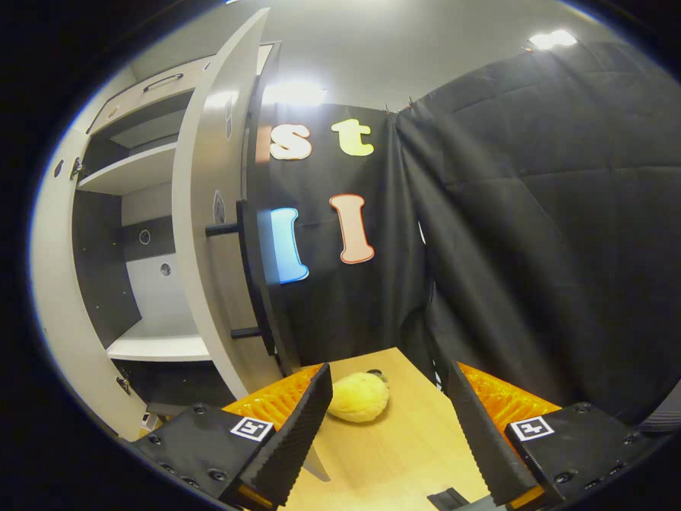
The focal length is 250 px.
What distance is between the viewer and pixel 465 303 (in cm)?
79.6

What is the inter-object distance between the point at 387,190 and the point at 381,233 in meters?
0.242

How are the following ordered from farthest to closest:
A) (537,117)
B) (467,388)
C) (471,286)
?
(471,286) → (537,117) → (467,388)

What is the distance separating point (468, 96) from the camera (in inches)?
25.97

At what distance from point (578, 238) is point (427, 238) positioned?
63.9cm

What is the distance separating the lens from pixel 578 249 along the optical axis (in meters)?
0.403

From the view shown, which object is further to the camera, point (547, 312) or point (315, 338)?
point (315, 338)

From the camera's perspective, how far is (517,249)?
23.41 inches

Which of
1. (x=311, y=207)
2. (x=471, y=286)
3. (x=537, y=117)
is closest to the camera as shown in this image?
(x=537, y=117)

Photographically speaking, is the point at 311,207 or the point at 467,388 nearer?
the point at 467,388

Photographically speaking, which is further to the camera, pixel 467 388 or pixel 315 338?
pixel 315 338

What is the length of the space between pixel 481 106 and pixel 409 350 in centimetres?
126.9

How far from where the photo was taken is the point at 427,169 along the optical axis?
95.0cm

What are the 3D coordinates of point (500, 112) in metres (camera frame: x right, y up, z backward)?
(0.501, 0.571, -0.554)

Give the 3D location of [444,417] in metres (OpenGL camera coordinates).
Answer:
(0.266, -0.528, -0.498)

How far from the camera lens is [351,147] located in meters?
1.042

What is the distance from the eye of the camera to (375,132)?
1.099 meters

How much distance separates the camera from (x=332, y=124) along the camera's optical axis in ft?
3.396

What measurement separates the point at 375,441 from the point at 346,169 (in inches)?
44.69

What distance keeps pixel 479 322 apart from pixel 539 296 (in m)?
0.261

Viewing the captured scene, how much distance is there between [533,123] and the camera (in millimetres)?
452

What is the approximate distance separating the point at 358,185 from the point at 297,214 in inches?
12.55

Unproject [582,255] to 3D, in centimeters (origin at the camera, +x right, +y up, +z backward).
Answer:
(61.6, 0.8, -39.3)
